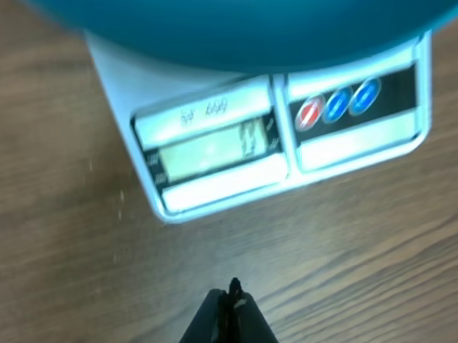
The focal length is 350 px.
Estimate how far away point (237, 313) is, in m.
0.078
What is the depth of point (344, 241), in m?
0.218
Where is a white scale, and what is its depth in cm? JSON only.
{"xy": [236, 137], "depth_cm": 17.3}
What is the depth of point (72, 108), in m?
0.177
